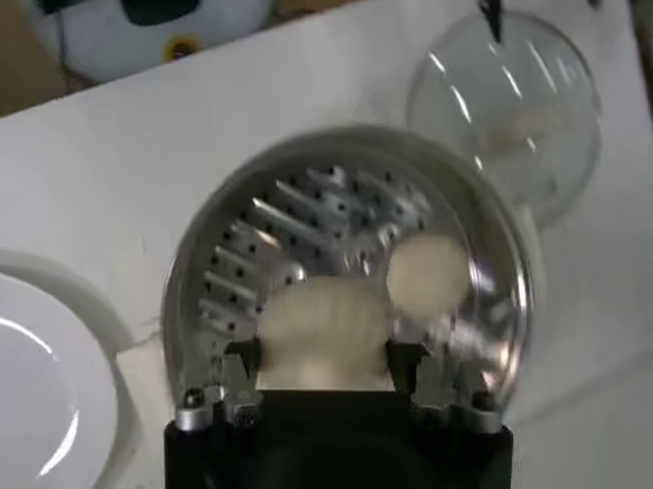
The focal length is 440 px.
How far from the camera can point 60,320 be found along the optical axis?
449mm

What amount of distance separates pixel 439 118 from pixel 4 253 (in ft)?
1.738

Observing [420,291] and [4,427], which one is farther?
[4,427]

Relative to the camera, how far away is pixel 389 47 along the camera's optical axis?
1.764ft

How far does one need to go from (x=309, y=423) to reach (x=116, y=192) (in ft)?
1.362

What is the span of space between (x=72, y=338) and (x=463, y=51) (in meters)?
0.575

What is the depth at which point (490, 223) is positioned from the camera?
367 millimetres

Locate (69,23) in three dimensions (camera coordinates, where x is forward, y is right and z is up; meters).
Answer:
(0.882, -0.541, 0.466)

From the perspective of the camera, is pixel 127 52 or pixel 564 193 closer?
pixel 564 193

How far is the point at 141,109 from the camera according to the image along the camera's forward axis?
18.70 inches

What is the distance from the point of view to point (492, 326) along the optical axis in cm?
38.4

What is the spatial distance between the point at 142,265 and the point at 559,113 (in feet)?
1.675

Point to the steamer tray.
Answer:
(273, 254)

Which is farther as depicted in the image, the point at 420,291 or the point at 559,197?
the point at 559,197

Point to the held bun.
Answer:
(323, 332)

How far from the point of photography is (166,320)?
0.314 m

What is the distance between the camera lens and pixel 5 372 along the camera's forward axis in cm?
45.9

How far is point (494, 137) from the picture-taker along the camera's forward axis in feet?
1.891

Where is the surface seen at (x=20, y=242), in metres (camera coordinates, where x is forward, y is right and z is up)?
(0.454, -0.334, 0.002)
